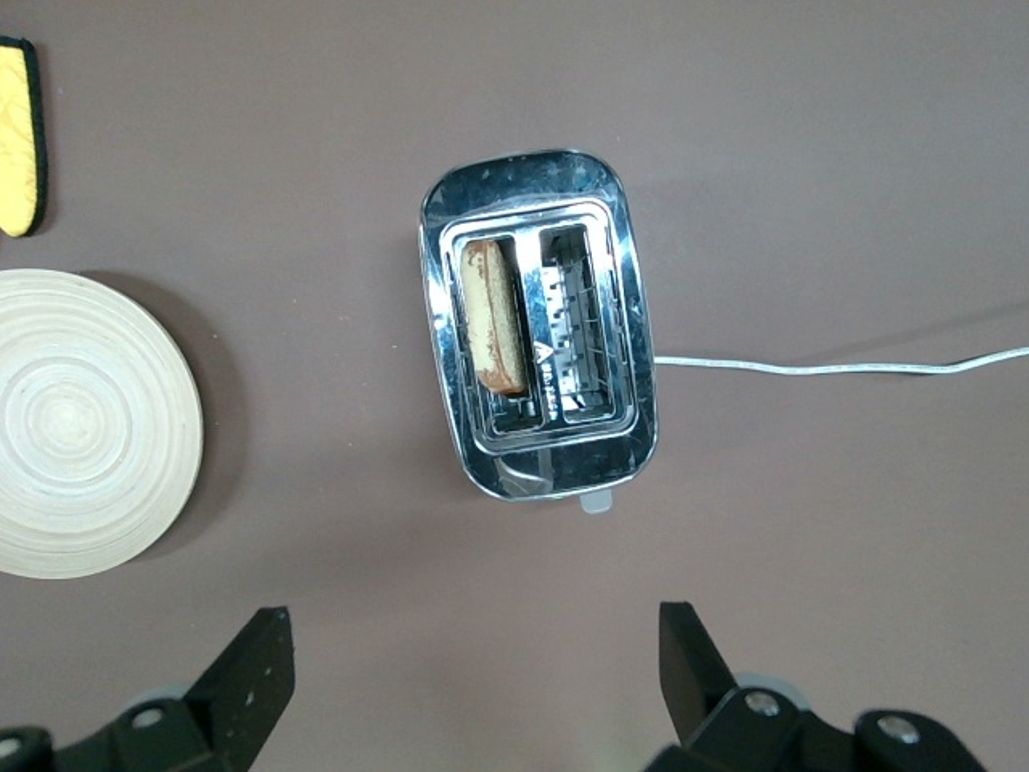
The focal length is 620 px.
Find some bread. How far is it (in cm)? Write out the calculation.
Location: (491, 314)
Edge pixels: (478, 242), (502, 394)
Apparent size = √((502 − 478)² + (394 − 242)²) = 154 px
Real size ≈ 11.0 cm
Depth = focal length × real size / apparent size = 620 × 11.0 / 154 = 44.3 cm
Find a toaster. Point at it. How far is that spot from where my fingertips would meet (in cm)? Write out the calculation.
Where the fingertips would meet: at (477, 615), depth ≈ 16.4 cm
Toaster: at (539, 322), depth ≈ 44.6 cm
Ahead = object depth − fingertip depth = 44.6 − 16.4 = 28.2 cm
Right of the fingertips ≈ 2.6 cm
Down from the fingertips ≈ -10.7 cm
Distance = √(ahead² + right² + down²) = √(28.2² + 2.6² + (-10.7)²) = 30.3 cm
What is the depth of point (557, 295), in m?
0.454
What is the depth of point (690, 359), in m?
0.628
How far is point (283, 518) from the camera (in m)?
0.647
